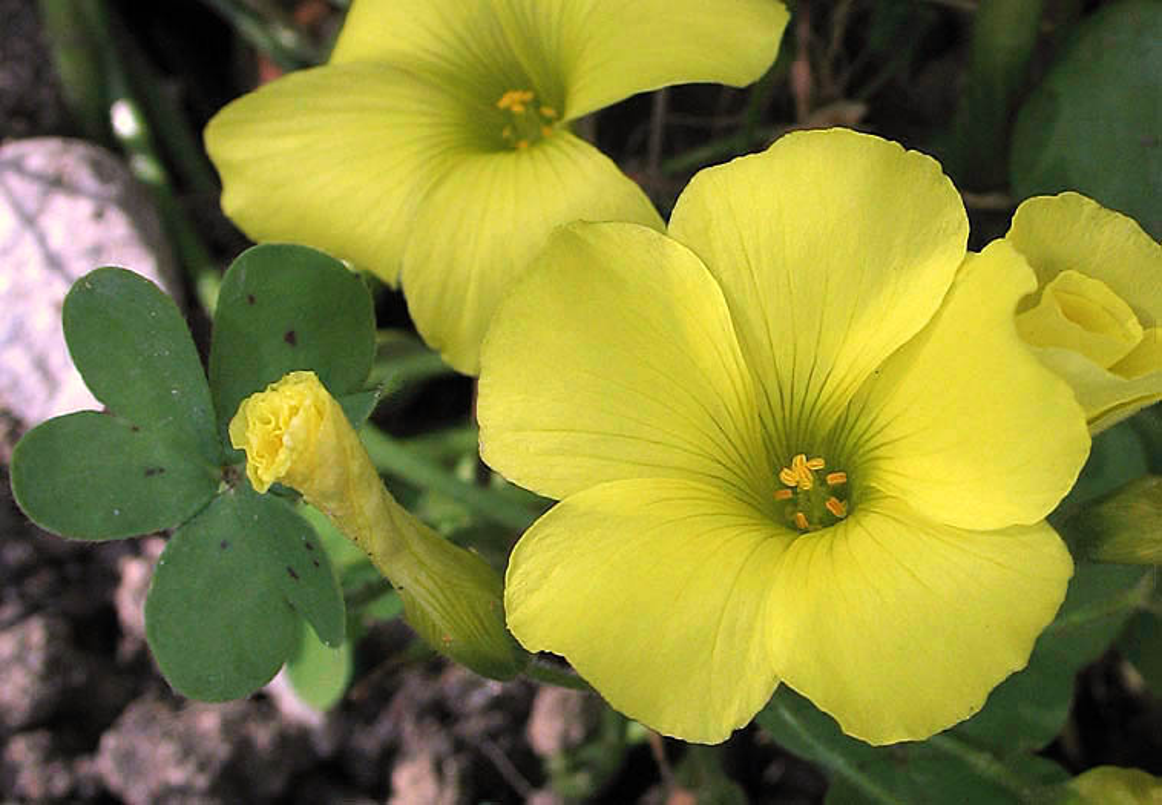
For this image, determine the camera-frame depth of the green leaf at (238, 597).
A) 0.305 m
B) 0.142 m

B) 0.142 m

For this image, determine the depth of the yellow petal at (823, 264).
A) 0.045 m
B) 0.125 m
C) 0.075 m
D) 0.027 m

B) 0.125 m

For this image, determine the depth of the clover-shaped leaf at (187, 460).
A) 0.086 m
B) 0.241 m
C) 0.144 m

C) 0.144 m

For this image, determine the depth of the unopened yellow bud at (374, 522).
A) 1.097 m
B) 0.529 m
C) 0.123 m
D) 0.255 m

C) 0.123 m

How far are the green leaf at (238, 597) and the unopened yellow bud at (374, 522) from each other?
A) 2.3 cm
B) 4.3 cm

A) 2.3 cm

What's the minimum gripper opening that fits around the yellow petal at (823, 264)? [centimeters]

1.7 cm.

